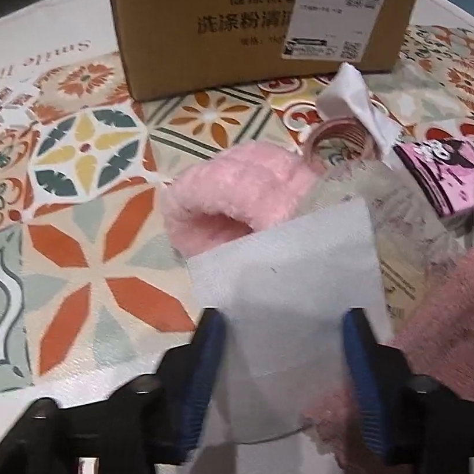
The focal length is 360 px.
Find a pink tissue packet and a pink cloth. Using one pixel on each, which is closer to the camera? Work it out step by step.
Pink tissue packet: at (446, 168), depth ≈ 19.1 cm
Pink cloth: at (252, 186), depth ≈ 13.3 cm
Comparison: 13.3 < 19.1
Closer: pink cloth
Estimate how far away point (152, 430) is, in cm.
6.6
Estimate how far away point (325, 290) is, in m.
0.117
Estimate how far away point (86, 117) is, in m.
0.230
